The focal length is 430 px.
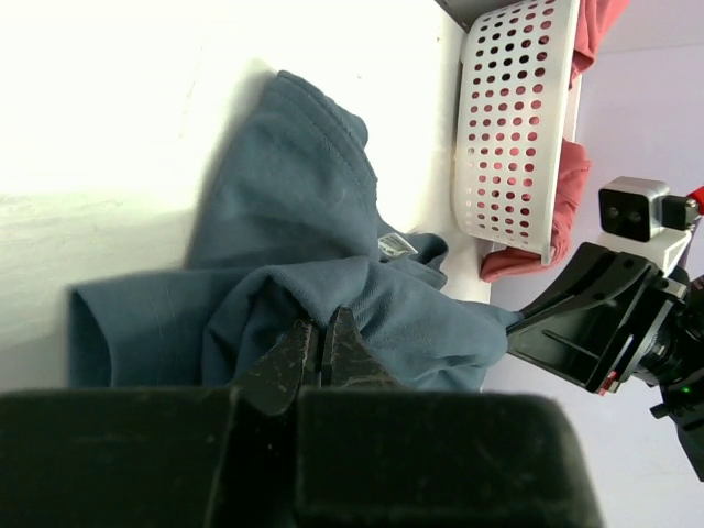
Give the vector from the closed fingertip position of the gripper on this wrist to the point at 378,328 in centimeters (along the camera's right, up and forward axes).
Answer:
(1.9, -0.7, 1.8)

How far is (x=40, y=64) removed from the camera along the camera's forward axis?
0.090 m

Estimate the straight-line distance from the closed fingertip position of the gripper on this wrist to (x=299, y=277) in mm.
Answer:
24

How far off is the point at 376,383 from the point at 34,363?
8.0 cm

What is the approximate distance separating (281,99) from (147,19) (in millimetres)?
51

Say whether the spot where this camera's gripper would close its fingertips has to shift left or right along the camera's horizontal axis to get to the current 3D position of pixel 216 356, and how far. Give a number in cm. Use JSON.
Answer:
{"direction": "left", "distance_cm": 3.3}

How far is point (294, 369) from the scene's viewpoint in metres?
0.091

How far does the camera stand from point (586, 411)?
27.13 inches

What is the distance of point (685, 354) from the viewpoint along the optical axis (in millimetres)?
350

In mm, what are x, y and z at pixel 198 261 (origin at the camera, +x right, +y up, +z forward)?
(-45, 2, 135)

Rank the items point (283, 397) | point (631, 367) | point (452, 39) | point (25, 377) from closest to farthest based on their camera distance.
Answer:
1. point (283, 397)
2. point (25, 377)
3. point (631, 367)
4. point (452, 39)

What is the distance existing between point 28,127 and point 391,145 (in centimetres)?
20.2

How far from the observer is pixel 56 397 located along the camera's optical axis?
0.114 ft

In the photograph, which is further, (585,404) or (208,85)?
(585,404)

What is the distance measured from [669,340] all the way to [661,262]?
0.238ft

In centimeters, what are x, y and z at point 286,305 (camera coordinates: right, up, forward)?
(-1.8, -1.1, 13.4)

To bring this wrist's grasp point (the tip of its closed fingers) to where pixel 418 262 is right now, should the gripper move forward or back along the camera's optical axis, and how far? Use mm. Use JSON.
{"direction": "forward", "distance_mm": 133}

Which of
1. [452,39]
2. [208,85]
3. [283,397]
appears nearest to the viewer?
[283,397]

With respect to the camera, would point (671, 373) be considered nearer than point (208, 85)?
No

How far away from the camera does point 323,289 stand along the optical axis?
0.446 feet

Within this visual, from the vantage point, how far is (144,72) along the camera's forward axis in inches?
4.37

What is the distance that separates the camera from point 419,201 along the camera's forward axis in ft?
1.057

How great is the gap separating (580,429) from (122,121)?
0.800 metres

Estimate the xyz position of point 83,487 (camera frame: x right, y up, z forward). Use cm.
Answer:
(-1.8, -1.6, 3.0)

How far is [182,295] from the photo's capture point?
124 mm
